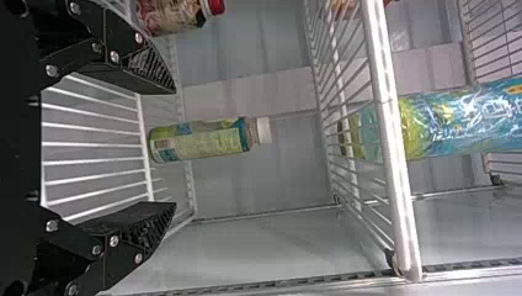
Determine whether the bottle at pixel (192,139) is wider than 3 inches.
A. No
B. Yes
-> A
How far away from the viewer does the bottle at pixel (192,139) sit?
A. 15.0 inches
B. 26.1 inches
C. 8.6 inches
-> A
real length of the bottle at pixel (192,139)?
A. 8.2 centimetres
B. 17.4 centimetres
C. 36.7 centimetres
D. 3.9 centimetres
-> B
